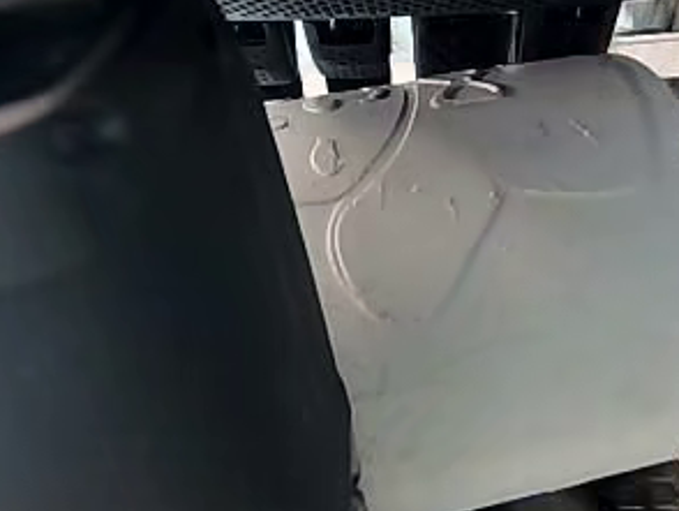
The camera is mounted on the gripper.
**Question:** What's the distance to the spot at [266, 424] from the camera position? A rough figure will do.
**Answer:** roughly 0.06m

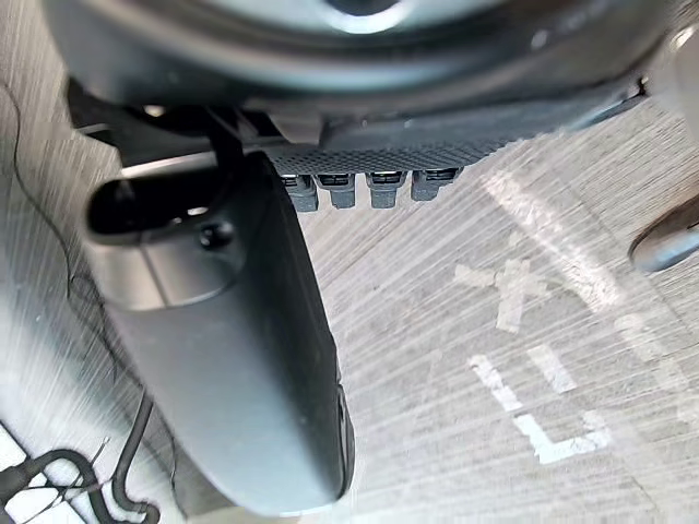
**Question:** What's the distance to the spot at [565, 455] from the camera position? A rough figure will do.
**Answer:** roughly 0.69m

